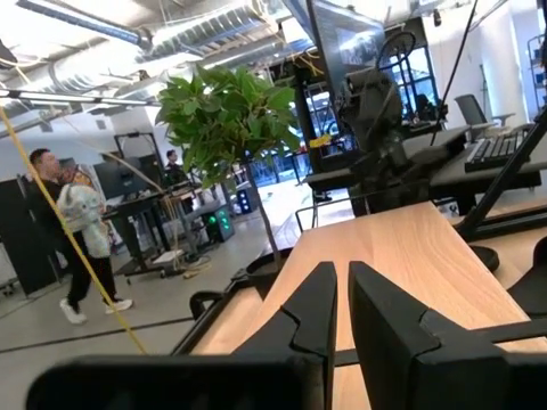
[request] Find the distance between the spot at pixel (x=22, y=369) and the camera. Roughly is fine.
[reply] About 3.07 m.
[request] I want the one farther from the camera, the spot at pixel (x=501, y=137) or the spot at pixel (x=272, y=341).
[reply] The spot at pixel (x=501, y=137).
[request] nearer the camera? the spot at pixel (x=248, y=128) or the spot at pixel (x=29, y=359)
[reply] The spot at pixel (x=248, y=128).
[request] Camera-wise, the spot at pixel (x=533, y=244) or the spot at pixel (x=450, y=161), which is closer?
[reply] The spot at pixel (x=533, y=244).
